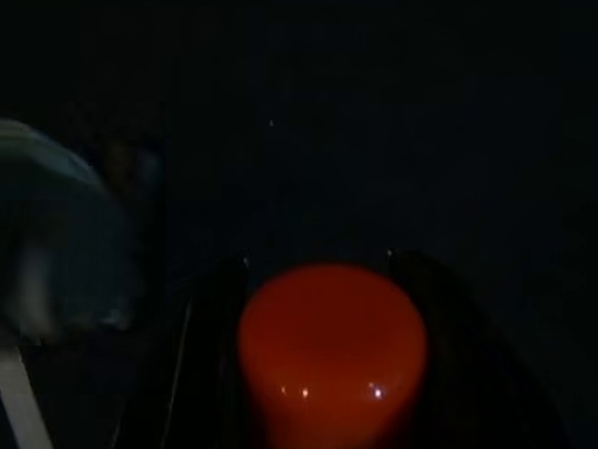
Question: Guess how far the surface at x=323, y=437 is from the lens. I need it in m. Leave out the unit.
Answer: 0.073

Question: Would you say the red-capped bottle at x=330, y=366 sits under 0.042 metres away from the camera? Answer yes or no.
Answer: no

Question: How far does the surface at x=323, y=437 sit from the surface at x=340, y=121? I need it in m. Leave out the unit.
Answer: 0.536

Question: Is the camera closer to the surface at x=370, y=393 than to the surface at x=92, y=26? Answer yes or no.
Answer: yes

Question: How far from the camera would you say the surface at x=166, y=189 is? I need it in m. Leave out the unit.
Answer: 0.559

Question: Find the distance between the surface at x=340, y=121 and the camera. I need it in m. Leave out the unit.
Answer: 0.593

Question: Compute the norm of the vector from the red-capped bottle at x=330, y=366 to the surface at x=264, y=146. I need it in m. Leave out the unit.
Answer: 0.515

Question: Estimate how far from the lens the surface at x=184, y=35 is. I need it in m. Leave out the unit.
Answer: 0.543

